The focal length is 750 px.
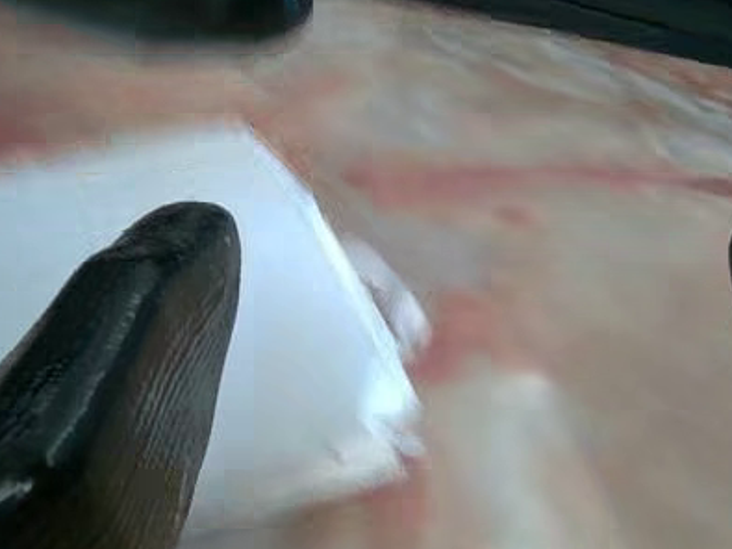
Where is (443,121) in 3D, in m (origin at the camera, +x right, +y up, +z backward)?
(0.030, 0.058, -0.283)

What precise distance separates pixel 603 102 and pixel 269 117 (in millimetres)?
172

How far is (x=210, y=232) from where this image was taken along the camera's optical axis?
0.300ft

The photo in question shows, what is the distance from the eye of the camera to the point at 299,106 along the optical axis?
0.261 meters

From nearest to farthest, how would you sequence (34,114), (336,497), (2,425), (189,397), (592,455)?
(2,425) < (189,397) < (336,497) < (592,455) < (34,114)

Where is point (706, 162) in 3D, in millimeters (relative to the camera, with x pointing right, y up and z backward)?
(149, 49, -320)

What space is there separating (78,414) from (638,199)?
25.4 cm

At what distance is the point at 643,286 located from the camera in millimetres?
235

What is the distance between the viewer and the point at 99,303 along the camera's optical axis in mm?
67

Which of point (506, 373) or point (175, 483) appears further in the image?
point (506, 373)

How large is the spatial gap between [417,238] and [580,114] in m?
0.143

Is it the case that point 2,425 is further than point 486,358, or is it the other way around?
point 486,358

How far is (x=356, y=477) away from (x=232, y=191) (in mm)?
82

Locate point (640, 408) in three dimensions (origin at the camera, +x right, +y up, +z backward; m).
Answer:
(0.071, -0.035, -0.193)

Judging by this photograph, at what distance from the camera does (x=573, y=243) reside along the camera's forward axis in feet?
0.795

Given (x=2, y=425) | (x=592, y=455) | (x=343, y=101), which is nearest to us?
(x=2, y=425)

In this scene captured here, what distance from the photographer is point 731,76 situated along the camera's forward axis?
418 millimetres

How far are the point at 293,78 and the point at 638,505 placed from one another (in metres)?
0.186

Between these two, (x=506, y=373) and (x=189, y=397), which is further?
(x=506, y=373)

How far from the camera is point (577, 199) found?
264mm

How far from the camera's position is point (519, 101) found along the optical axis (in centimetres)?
31.7

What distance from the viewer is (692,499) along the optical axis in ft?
0.573

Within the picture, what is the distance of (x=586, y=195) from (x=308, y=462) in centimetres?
16.4
